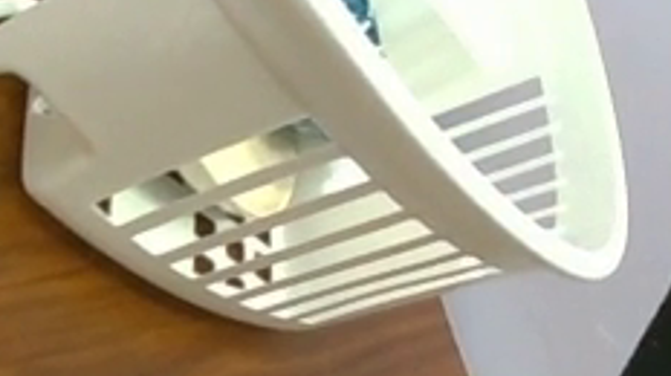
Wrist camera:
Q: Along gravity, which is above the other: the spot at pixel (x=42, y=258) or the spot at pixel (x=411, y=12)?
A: the spot at pixel (x=411, y=12)
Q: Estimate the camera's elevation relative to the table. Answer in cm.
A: 28.3 centimeters
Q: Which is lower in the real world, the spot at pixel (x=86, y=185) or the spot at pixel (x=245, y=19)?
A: the spot at pixel (x=86, y=185)
